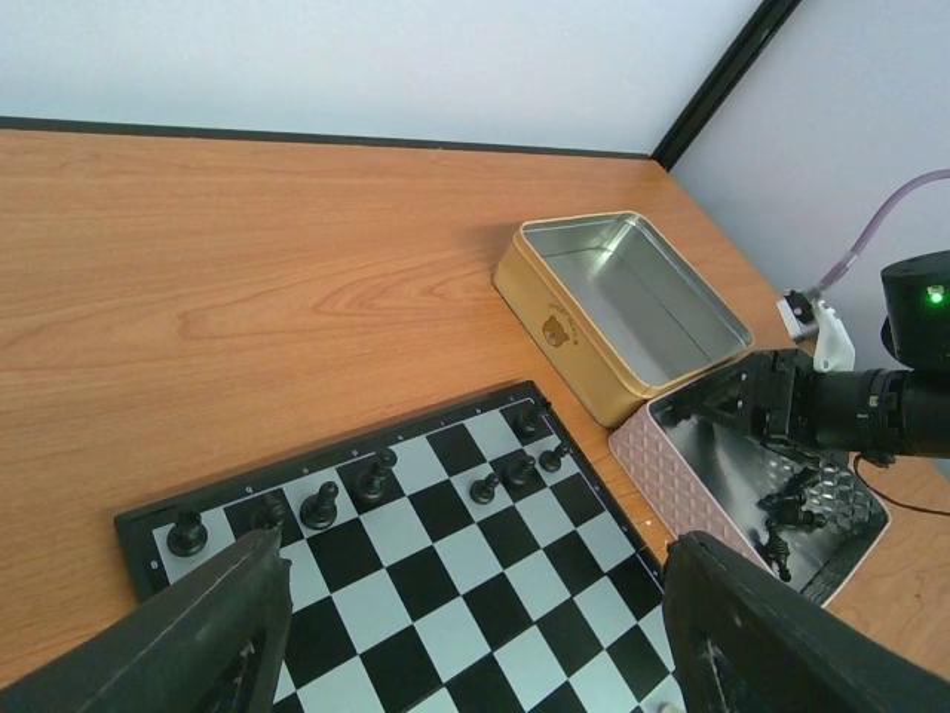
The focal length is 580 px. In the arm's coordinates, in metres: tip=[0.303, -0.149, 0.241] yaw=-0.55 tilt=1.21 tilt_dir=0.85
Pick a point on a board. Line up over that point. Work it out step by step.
Board: pixel (440, 602)
Going straight down, the gripper lands: below the image
Error right in the image ≈ 0.067 m
Error up in the image ≈ 0.074 m
Image right, in the arm's axes = (cos(yaw), sin(yaw)) = (cos(-0.55), sin(-0.55)) = (0.853, -0.523)
Image up, in the arm's axes = (-sin(yaw), cos(yaw)) = (0.523, 0.853)
Move = error right × image right + error up × image up = 0.067 × (0.853, -0.523) + 0.074 × (0.523, 0.853) = (0.096, 0.028) m
Target = tip + move = (0.303, -0.149) + (0.096, 0.028) = (0.399, -0.121) m
Distance to move = √(0.096² + 0.028²) = 0.100 m
Lined up before the move (within 0.02 m)? 0.100 ≥ 0.02, so no
